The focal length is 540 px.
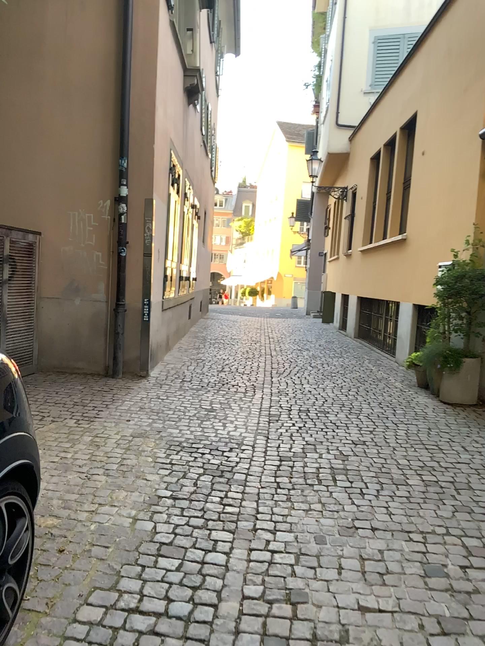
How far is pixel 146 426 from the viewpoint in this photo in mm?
4445

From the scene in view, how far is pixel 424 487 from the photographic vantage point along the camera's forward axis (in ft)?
11.2

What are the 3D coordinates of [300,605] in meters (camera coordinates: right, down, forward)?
(0.23, 1.14, 2.12)

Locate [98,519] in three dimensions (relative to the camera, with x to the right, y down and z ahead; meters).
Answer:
(-0.72, 1.03, 2.70)

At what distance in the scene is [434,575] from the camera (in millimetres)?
2377

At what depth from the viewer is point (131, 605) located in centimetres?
207

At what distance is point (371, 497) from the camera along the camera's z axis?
3217 mm

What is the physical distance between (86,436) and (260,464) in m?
1.32

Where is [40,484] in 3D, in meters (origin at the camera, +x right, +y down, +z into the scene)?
(-1.15, 0.96, 3.07)

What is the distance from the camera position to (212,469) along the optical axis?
356 cm

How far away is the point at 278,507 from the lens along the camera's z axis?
119 inches

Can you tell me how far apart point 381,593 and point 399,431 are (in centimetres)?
254

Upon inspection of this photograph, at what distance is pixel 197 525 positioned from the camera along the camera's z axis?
108 inches

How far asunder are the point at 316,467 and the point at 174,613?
1832mm

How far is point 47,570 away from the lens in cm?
224
